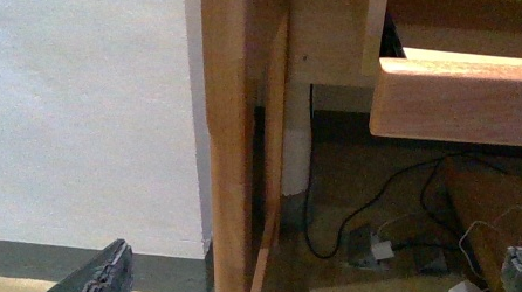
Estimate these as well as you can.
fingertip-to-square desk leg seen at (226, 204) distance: 37.2 cm
